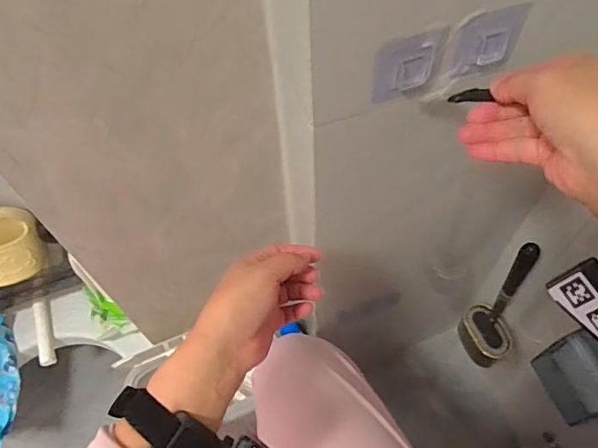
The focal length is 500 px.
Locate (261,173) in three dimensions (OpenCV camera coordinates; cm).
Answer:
(-4.1, -5.5, 54.6)

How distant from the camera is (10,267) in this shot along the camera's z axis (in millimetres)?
812

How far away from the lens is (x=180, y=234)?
584 mm

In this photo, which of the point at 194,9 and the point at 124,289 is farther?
the point at 124,289

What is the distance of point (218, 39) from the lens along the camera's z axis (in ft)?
1.29

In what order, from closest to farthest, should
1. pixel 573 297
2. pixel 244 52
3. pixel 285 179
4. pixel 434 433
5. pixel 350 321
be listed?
pixel 573 297 → pixel 244 52 → pixel 285 179 → pixel 350 321 → pixel 434 433

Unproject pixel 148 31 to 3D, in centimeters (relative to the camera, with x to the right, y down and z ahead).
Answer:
(-11.0, -14.1, 36.6)

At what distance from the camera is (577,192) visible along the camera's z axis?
0.855ft

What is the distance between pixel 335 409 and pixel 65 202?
33.3cm

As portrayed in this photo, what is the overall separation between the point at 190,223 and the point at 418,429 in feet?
2.43

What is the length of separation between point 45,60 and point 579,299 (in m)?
0.38

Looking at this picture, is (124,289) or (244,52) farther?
(124,289)

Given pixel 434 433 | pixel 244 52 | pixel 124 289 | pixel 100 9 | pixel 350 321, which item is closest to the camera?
pixel 100 9

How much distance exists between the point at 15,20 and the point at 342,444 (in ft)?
1.42

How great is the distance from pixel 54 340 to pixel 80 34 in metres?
0.72

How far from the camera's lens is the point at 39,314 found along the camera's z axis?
91.5 centimetres

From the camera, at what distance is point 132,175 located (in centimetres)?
48.2

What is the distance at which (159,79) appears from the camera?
0.40 metres

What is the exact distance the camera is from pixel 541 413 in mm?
912

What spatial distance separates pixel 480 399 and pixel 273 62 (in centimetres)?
82.5

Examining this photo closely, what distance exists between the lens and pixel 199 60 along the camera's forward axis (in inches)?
15.86

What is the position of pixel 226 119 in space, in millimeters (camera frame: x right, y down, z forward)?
(-67, -98, 466)

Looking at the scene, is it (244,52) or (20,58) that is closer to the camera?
(20,58)
